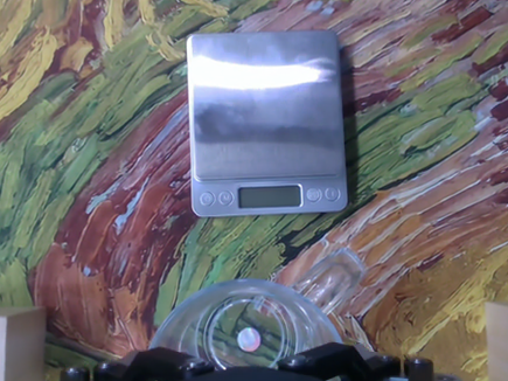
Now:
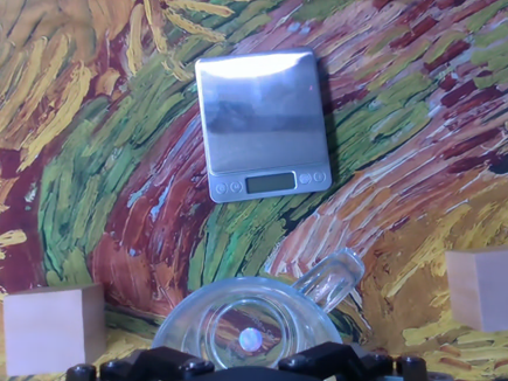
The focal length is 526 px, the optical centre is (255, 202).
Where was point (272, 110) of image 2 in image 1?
[279, 106]
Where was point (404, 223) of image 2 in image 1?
[436, 262]
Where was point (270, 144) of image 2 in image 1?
[273, 148]
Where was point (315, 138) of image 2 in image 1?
[331, 145]
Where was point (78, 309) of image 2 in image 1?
[3, 337]
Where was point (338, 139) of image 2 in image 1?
[359, 149]
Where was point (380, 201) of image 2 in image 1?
[407, 231]
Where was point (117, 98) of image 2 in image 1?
[86, 76]
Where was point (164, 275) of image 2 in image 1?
[124, 303]
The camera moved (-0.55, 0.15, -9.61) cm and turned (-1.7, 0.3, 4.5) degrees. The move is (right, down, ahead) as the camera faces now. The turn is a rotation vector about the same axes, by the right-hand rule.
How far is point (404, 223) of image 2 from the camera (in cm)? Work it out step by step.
Same point in image 1: (436, 262)
Lens distortion: small
Without the rotation = (436, 262) rotated by (1.7, -0.3, -4.5) degrees = (436, 232)
Shift in x = 436 - 404 = 32 px
Pixels from centre = 436 - 255 = 181 px
Depth = (focal length * move right - pixels from centre * move ahead) / shift = (526 * (-0.55) - 181 * (-9.61)) / 32 = (-289.3 - (-1739.41)) / 32 = 1450.11 / 32 = 45.3 cm
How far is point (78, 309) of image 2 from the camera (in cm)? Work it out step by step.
Same point in image 1: (3, 337)
Lens distortion: small
Without the rotation = (3, 337) rotated by (1.7, -0.3, -4.5) degrees = (12, 340)
Shift in x = 12 - 78 = -66 px
Pixels from centre = 12 - 255 = -243 px
Depth = (focal length * move right - pixels from centre * move ahead) / shift = (526 * (-0.55) - (-243) * (-9.61)) / (-66) = (-289.3 - 2335.23) / (-66) = -2624.53 / (-66) = 39.8 cm
